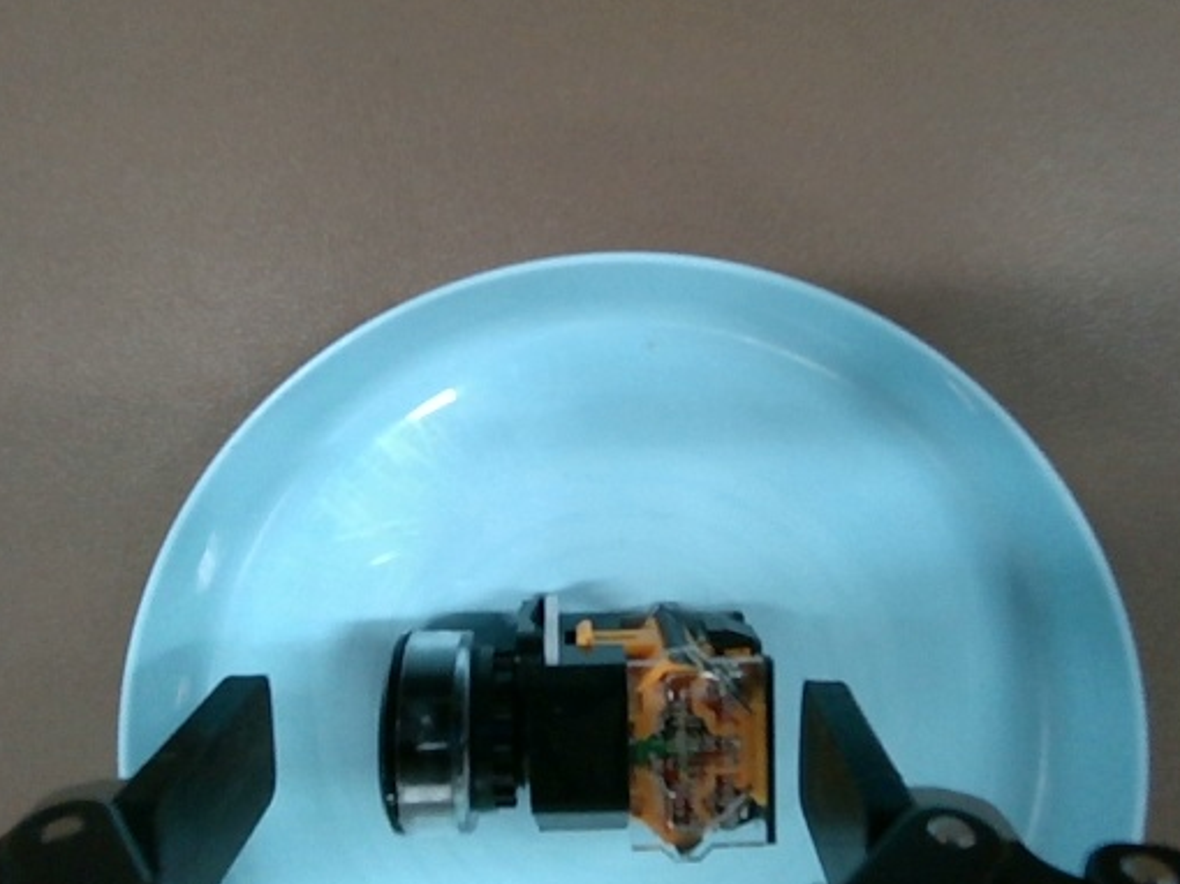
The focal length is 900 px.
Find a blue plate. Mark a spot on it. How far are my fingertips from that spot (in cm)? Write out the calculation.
Where the fingertips would meet: pixel (536, 730), depth ≈ 16.4 cm
Blue plate: pixel (609, 429), depth ≈ 17.0 cm
Ahead = object depth - fingertip depth = 17.0 - 16.4 = 0.6 cm
Right of the fingertips ≈ 1.4 cm
Down from the fingertips ≈ -5.5 cm
Distance = sqrt(ahead^2 + right^2 + down^2) = sqrt(0.6^2 + 1.4^2 + (-5.5)^2) = 5.7 cm
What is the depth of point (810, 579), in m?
0.172
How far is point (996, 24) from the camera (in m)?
0.175
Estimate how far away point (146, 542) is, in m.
0.183
